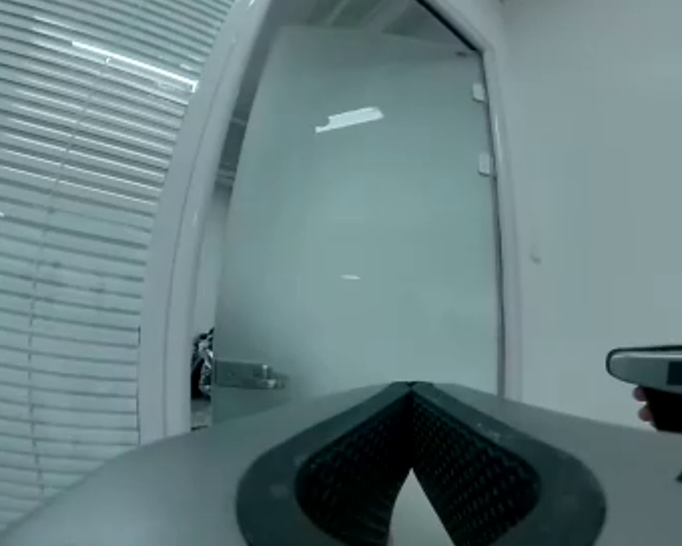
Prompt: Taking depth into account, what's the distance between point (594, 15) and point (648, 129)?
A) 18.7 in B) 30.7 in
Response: B

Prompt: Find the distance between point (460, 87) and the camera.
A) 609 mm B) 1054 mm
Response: B

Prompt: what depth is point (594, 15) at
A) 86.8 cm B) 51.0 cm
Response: A

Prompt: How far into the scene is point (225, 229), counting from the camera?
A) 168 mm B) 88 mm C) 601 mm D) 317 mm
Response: C

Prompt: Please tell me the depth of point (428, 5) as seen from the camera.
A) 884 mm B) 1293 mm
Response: A

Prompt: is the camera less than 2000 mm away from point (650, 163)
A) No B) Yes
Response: B

